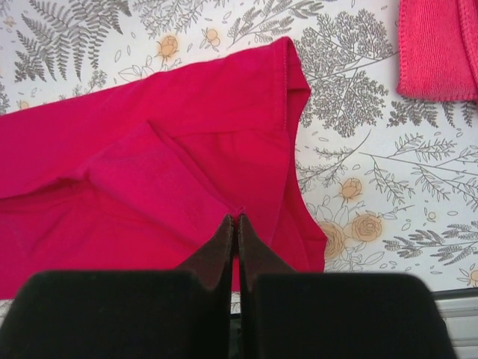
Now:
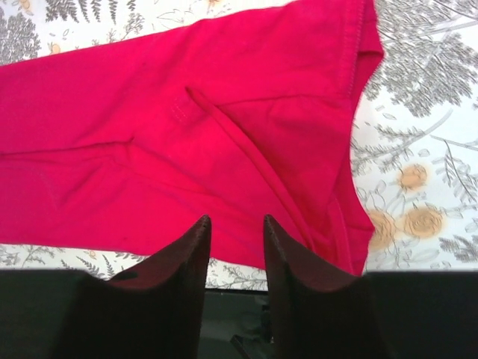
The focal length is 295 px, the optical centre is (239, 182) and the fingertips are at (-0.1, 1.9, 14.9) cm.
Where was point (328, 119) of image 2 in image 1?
[271, 146]
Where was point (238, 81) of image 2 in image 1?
[190, 120]
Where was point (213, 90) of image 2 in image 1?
[168, 127]
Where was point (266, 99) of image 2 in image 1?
[216, 133]
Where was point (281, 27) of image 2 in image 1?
[224, 75]
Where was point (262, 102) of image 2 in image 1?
[213, 136]
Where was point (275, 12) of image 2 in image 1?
[217, 63]
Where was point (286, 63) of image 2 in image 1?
[230, 103]
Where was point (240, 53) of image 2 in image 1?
[191, 97]
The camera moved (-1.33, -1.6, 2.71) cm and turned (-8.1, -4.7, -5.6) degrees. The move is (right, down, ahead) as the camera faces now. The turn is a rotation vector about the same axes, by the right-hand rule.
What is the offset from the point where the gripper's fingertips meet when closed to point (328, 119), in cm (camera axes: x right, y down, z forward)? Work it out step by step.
In image 1: (271, 146)
Lens distortion: small
With the camera's turn undone = (271, 146) rotated by (8.1, 4.7, 5.6) degrees = (303, 107)
Shift in x = 303 - 328 = -25 px
Pixels from centre = 303 - 239 = 64 px
Depth = (focal length * move right - pixels from centre * move ahead) / shift = (295 * (-1.33) - 64 * 2.71) / (-25) = (-392.35 - 173.44) / (-25) = -565.79 / (-25) = 22.6 cm
Right of the camera = (x - centre x) * depth / focal length = (328 - 239) * 22.6 / 295 = 6.8 cm
Down from the camera = (y - centre y) * depth / focal length = (119 - 182) * 22.6 / 295 = -4.8 cm
Offset = (right, down, depth) - fingertips = (6.8, -4.8, 22.6) - (-0.1, 1.9, 14.9) = (6.9, -6.7, 7.7) cm
Between the fingers? no
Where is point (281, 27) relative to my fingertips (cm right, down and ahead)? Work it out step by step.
In image 1: (224, 75)
Lens distortion: small
With the camera's turn undone = (224, 75) rotated by (8.1, 4.7, 5.6) degrees = (261, 25)
Shift in x = 261 - 281 = -20 px
Pixels from centre = 261 - 239 = 22 px
Depth = (focal length * move right - pixels from centre * move ahead) / shift = (295 * (-1.33) - 22 * 2.71) / (-20) = (-392.35 - 59.62) / (-20) = -451.97 / (-20) = 22.6 cm
Right of the camera: about 3.3 cm
Down from the camera: about -12.0 cm
Offset = (right, down, depth) - fingertips = (3.3, -12.0, 22.6) - (-0.1, 1.9, 14.9) = (3.4, -13.9, 7.7) cm
Between the fingers? no
